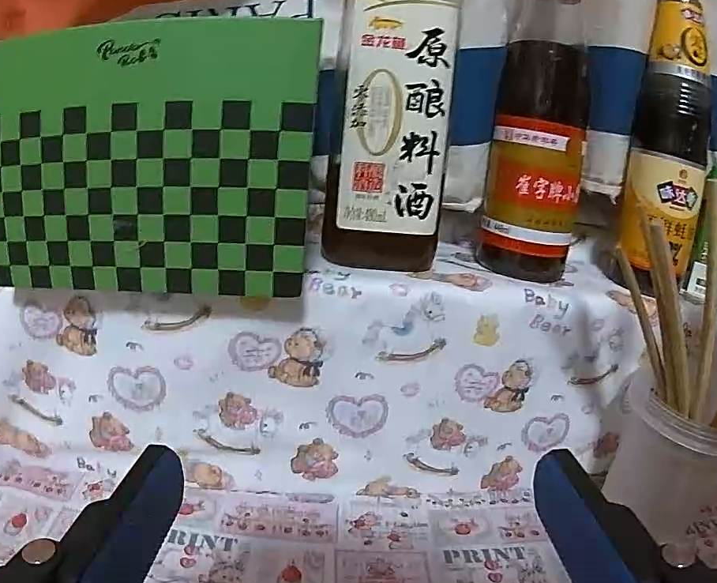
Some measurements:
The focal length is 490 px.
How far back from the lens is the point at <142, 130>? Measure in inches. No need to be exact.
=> The camera is 8 inches from the point at <142, 130>.
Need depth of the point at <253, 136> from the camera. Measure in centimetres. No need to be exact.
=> I'd say 20 centimetres.
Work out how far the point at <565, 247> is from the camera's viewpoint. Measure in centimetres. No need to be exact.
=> Maybe 29 centimetres.
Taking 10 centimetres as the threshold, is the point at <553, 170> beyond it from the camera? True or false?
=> True
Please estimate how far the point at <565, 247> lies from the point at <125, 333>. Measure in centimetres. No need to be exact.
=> Best guess: 27 centimetres.
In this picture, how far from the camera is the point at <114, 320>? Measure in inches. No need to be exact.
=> About 10 inches.
